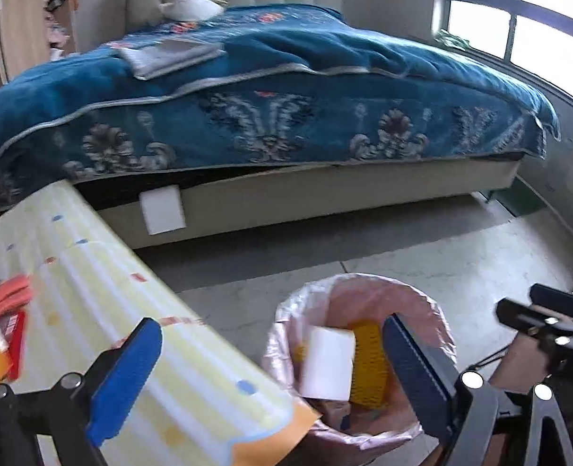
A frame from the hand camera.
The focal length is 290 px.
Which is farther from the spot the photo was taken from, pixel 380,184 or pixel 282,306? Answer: pixel 380,184
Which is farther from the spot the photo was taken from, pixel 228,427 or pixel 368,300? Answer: pixel 368,300
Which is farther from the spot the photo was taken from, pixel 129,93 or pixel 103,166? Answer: pixel 103,166
